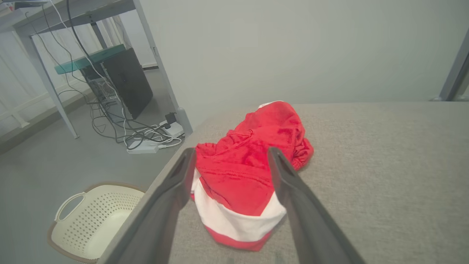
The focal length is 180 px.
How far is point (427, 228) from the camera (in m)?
0.159
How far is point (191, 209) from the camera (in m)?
0.239
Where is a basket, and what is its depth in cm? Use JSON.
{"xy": [91, 219], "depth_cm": 65.8}
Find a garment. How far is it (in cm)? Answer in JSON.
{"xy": [249, 172], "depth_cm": 22.3}
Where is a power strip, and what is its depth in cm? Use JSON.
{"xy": [147, 143], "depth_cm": 110.0}
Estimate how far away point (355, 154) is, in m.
0.247
